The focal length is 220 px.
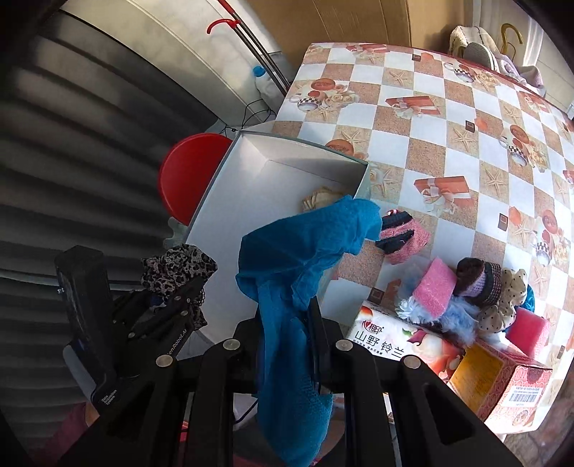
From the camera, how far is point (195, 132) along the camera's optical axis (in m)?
1.059

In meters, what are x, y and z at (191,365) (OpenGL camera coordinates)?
(-0.037, -0.045, -0.068)

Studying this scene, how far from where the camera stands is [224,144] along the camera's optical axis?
25.12 inches

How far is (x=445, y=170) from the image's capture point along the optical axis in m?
0.270

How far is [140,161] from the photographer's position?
84.4cm

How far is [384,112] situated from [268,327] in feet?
1.308

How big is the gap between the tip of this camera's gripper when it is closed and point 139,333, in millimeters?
131

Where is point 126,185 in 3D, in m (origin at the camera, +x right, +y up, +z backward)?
(-0.780, 0.284, -0.824)

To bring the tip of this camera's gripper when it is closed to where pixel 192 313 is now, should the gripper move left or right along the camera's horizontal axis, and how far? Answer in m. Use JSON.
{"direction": "left", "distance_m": 0.092}

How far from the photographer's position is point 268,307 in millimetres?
95

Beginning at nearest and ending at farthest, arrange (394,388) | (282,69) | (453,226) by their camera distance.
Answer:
(394,388), (453,226), (282,69)

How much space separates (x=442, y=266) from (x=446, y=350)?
106 millimetres

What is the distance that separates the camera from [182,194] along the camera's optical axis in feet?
1.966

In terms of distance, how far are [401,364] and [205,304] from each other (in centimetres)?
38.5

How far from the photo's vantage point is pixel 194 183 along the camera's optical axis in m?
0.622

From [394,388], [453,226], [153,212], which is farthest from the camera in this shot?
[153,212]

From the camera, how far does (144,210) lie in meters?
0.959

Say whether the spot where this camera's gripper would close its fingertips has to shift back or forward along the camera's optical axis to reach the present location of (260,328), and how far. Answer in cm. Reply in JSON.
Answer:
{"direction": "back", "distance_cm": 4.0}

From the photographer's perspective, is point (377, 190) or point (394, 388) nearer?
point (394, 388)

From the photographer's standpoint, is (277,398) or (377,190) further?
(377,190)

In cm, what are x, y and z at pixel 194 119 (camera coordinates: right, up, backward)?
(-53.0, 70.0, -101.1)

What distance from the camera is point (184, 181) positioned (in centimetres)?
59.6

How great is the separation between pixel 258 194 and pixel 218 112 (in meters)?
1.031

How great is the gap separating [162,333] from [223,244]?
0.233 m

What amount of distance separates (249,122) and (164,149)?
0.485 metres

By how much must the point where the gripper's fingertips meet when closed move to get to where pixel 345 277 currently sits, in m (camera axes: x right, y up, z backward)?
(0.081, -0.011, -0.184)

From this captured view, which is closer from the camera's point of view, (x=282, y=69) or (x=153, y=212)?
(x=282, y=69)
